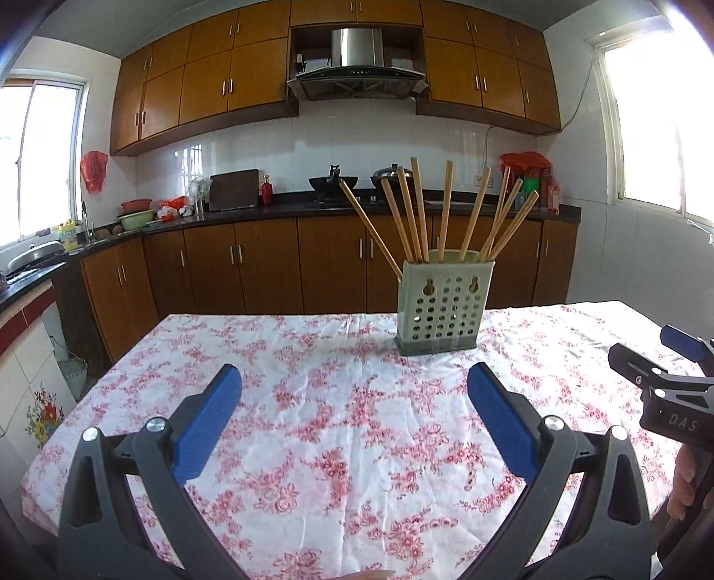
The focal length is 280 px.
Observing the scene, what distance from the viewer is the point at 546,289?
64.01 inches

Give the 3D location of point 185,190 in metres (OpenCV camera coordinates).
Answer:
(-1.437, -0.850, 1.887)

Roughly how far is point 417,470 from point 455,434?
0.062 metres

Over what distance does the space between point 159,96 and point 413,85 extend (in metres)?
1.868

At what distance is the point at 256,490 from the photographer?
0.605 ft

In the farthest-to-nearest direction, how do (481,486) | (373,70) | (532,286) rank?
(532,286) > (373,70) > (481,486)

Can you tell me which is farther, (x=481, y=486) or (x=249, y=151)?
(x=249, y=151)

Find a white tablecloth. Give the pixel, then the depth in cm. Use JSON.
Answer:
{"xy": [339, 428], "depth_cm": 26.5}

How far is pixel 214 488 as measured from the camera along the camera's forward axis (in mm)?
177

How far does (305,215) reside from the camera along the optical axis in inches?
56.74

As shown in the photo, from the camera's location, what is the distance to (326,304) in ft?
5.341

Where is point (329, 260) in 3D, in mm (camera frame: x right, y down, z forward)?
(-146, -173, 1533)

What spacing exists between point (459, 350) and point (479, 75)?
1.928m

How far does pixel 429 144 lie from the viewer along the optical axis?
1823 millimetres

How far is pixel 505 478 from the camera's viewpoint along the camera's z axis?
18.2 cm

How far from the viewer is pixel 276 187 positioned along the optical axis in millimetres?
1911

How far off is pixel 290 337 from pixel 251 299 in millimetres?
1272

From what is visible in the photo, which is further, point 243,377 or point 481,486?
point 243,377
